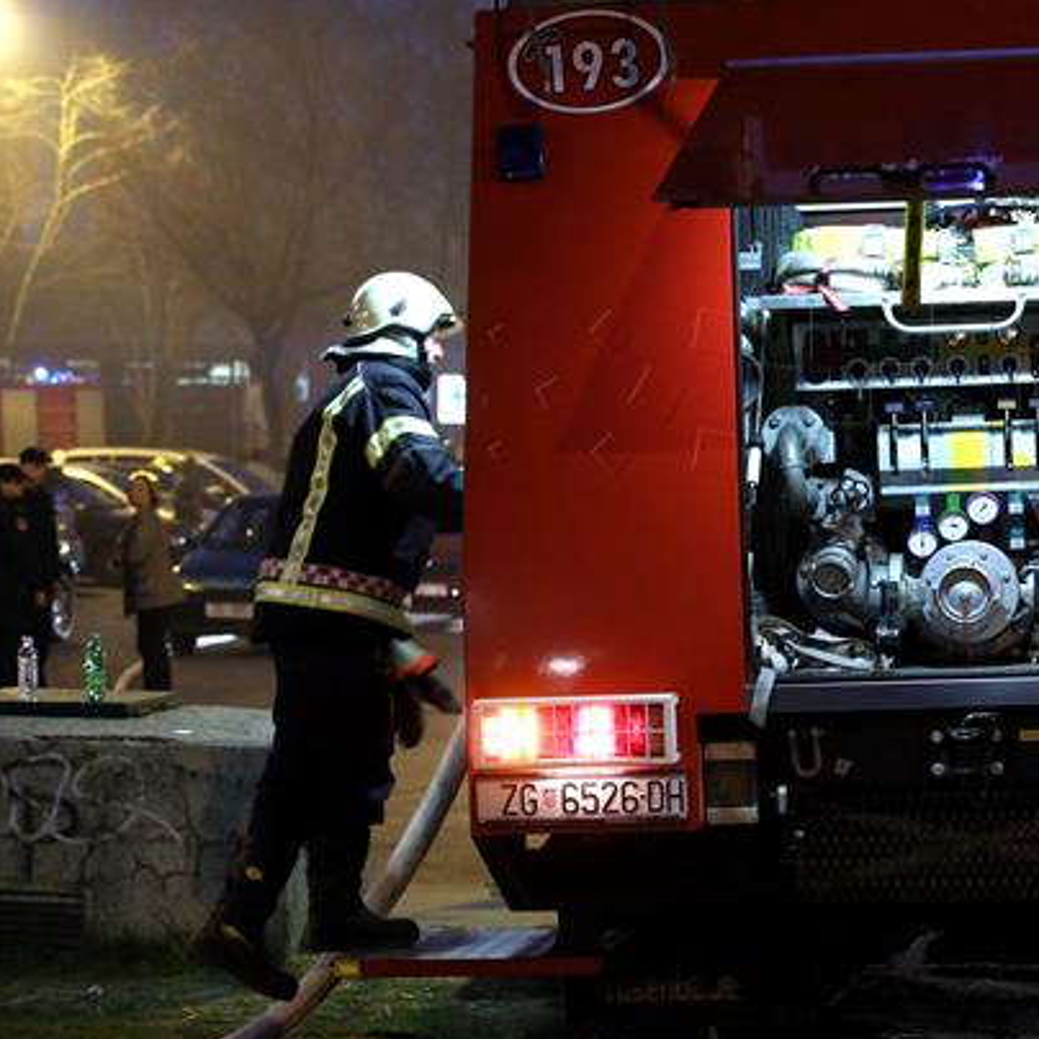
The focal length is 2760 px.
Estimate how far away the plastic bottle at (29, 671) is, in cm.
989.5
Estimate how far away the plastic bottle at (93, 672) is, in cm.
949.2
